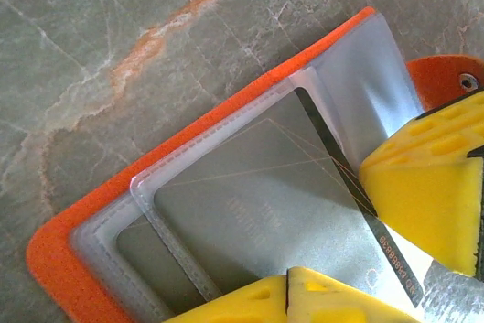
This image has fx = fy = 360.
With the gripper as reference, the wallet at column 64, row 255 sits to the left.
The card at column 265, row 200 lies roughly 1 inch from the fingertips.
